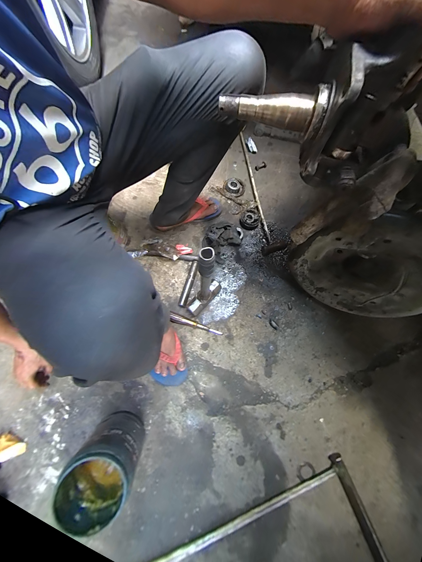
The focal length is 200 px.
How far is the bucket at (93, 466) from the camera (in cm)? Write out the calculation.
Opposite edges: (139, 417), (63, 531)
Physical size ≈ 32.2 cm
Size in pixels = √((139 − 63)² + (531 − 417)²) = 137 px
Depth = focal length × physical size / size in pixels = 200 × 32.2 / 137 = 47.0 cm
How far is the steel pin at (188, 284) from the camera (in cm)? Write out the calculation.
Opposite edges: (196, 260), (181, 307)
Physical size ≈ 16.8 cm
Size in pixels = √((196 − 181)² + (307 − 260)²) = 49 px
Depth = focal length × physical size / size in pixels = 200 × 16.8 / 49 = 68.6 cm
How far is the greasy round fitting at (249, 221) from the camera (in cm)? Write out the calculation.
Opposite edges: (249, 209), (249, 230)
Physical size ≈ 8.2 cm
Size in pixels = 230 − 209 = 21 px
Depth = focal length × physical size / size in pixels = 200 × 8.2 / 21 = 78.1 cm
